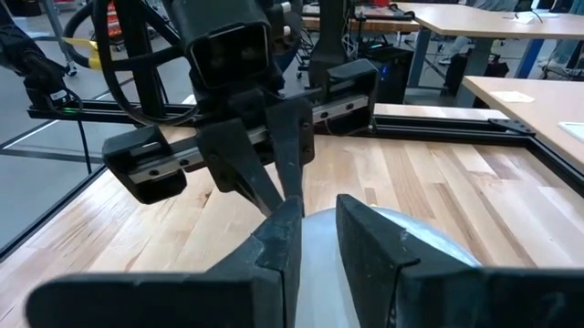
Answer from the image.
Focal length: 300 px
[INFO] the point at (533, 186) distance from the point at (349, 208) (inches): 19
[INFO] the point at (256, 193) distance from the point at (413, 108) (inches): 24
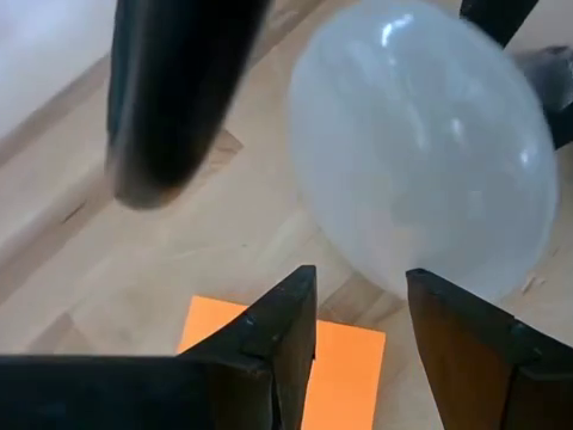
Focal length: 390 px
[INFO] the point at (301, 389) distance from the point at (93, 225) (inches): 5
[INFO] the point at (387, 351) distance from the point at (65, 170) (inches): 6
